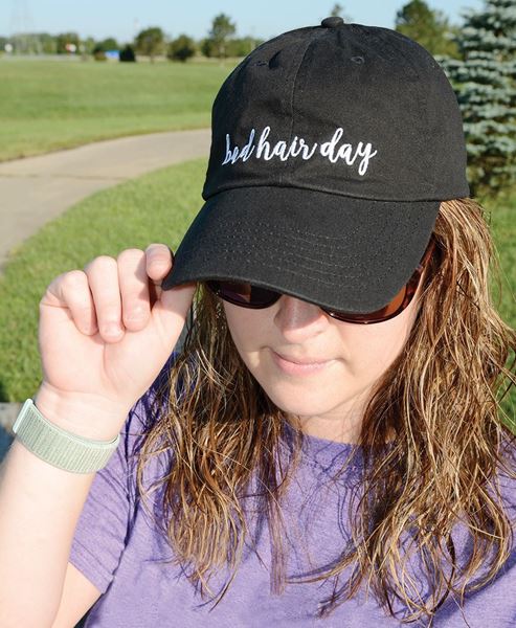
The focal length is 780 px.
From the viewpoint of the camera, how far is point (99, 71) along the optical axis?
4062 cm

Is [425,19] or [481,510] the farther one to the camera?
[425,19]

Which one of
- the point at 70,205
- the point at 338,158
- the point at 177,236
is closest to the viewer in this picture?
the point at 338,158

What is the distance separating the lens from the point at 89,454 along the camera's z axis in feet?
4.87

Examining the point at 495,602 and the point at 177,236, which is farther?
the point at 177,236

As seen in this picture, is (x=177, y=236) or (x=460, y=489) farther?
(x=177, y=236)

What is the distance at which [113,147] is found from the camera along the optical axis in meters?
14.4

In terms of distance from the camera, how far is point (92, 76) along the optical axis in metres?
37.5

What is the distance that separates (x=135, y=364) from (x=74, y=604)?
530 mm

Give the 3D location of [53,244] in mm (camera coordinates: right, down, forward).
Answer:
(-1846, -630, 7082)

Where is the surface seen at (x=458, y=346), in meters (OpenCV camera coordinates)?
(0.42, 0.07, 1.62)

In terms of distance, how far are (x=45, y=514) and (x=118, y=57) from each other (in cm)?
8006

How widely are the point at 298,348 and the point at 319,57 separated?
0.52 meters

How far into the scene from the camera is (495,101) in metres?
9.47

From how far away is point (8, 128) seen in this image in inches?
699

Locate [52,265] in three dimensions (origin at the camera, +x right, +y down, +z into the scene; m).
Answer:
(-1.68, -0.40, 6.41)

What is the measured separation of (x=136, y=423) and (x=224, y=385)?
21 centimetres

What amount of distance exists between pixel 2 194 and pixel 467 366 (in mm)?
8770

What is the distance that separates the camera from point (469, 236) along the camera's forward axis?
1.49 metres

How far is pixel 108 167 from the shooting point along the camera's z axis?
39.0ft

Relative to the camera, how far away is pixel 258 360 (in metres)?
1.52

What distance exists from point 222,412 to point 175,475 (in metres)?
0.18

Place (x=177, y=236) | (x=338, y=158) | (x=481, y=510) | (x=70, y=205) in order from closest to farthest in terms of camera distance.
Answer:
(x=338, y=158) < (x=481, y=510) < (x=177, y=236) < (x=70, y=205)
